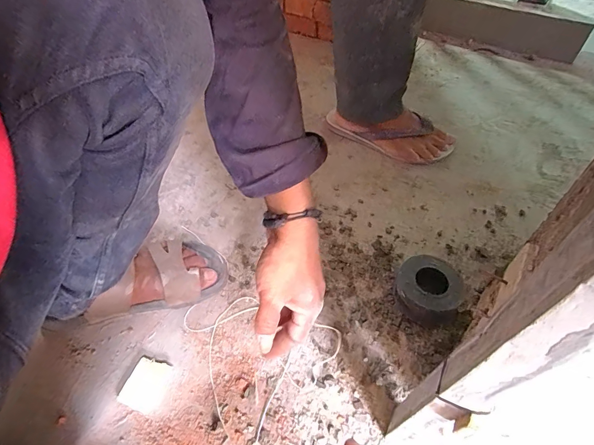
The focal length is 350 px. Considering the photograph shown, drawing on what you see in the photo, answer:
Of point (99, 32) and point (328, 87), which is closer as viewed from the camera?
point (99, 32)

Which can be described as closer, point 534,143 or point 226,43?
point 226,43

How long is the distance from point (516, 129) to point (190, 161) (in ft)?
2.217

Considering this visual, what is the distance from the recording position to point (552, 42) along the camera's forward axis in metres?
0.864

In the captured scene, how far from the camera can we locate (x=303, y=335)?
0.342 metres

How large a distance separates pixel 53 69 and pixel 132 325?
37.5 centimetres

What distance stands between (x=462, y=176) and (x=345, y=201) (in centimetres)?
22.5

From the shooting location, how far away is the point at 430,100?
77.5 cm

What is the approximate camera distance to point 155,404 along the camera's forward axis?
1.369 ft

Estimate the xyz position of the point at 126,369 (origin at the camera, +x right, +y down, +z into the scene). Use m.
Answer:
(-0.217, 0.187, 0.443)

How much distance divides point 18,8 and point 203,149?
1.725ft

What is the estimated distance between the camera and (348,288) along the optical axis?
50.2 cm

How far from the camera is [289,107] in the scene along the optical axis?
287 millimetres

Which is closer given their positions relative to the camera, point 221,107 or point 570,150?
point 221,107

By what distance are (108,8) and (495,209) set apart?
0.598 m

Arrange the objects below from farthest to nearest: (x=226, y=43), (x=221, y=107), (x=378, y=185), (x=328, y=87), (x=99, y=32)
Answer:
(x=328, y=87), (x=378, y=185), (x=221, y=107), (x=226, y=43), (x=99, y=32)

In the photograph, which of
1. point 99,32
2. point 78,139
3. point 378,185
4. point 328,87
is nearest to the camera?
point 99,32

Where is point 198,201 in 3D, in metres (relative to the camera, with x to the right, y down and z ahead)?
(-0.177, -0.039, 0.626)

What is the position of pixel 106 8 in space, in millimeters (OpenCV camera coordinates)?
(-105, -118, 189)

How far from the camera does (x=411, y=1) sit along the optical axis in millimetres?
474

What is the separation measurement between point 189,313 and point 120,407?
0.132m

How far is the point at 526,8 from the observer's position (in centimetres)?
84.4

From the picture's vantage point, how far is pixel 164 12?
8.21 inches
